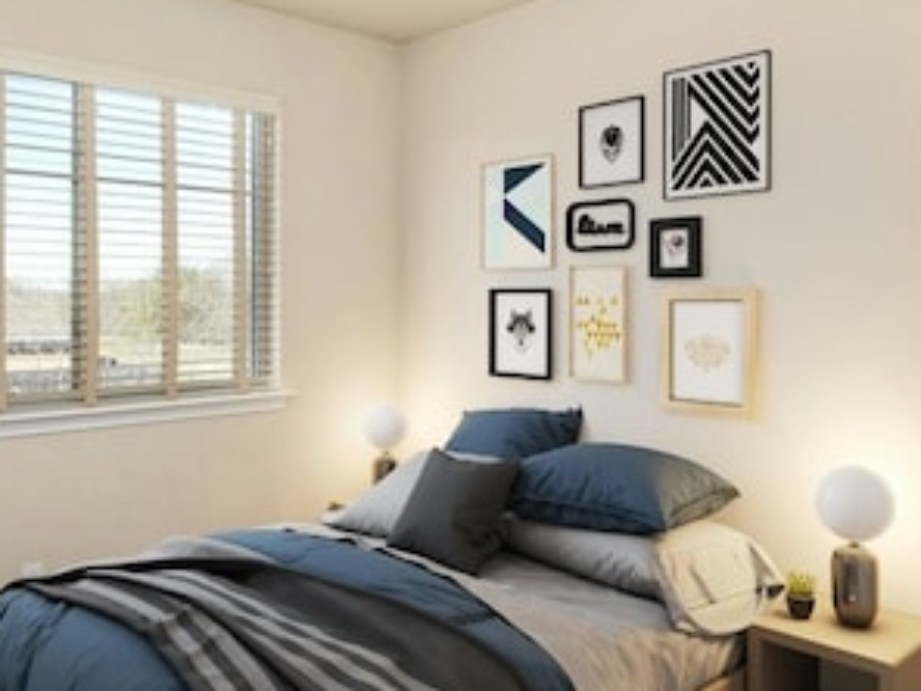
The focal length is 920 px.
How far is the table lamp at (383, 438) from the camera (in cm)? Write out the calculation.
Endpoints: (378, 406), (378, 482)
True size ≈ 33.5 cm
Size in the image = 482 − 406 = 76 px
Depth = focal length × true size / size in the image = 920 × 33.5 / 76 = 405.5 cm
